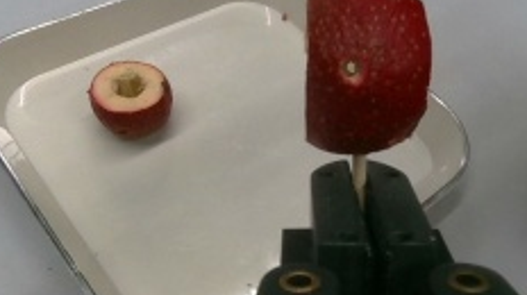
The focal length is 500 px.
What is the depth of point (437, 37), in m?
0.260
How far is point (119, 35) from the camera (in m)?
0.215
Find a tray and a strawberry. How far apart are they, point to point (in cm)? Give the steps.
Tray: pixel (164, 209), depth ≈ 17.5 cm
Strawberry: pixel (369, 37), depth ≈ 8.0 cm
Gap across the image ≈ 6.9 cm
Depth gap = 17.5 - 8.0 = 9.5 cm
Straight-line distance = sqrt(gap across the image^2 + depth gap^2) = sqrt(6.9^2 + 9.5^2) = 11.7 cm
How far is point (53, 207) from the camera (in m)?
0.165
